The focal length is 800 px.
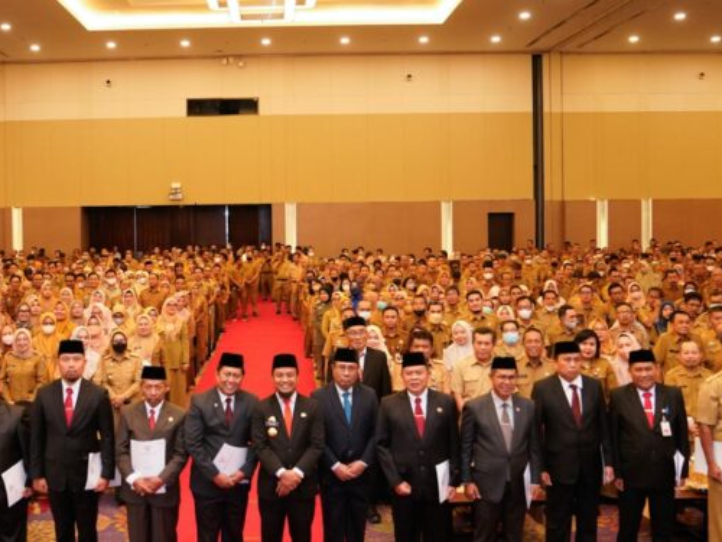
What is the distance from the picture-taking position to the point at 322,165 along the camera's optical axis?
2467 centimetres

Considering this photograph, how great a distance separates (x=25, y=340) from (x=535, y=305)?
6971mm

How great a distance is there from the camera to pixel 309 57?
24.3 m

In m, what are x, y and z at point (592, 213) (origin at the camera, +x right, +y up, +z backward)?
(7.14, 1.79, -25.32)

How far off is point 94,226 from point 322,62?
890 cm

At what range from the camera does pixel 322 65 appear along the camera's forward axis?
79.9ft

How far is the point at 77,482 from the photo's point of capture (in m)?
5.42

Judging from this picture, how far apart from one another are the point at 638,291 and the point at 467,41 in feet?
42.6

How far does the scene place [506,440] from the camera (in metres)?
5.55

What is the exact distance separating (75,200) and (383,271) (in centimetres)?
1224

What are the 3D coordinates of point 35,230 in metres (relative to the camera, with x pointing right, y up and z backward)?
(-10.08, 1.25, -24.15)

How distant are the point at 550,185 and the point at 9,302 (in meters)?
17.0

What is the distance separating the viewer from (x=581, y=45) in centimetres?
2406

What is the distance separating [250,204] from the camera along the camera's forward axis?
2507 cm

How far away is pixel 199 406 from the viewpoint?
17.8ft

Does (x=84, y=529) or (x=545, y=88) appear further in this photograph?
(x=545, y=88)

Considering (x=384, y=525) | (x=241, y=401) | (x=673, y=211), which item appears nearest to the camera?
(x=241, y=401)

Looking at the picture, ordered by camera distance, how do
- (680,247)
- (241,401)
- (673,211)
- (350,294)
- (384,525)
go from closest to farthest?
1. (241,401)
2. (384,525)
3. (350,294)
4. (680,247)
5. (673,211)

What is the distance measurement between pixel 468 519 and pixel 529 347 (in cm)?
156

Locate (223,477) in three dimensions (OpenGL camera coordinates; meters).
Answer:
(-0.91, -1.37, -5.25)

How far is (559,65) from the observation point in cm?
2483

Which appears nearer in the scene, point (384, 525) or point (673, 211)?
point (384, 525)

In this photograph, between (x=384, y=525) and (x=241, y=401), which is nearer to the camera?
(x=241, y=401)
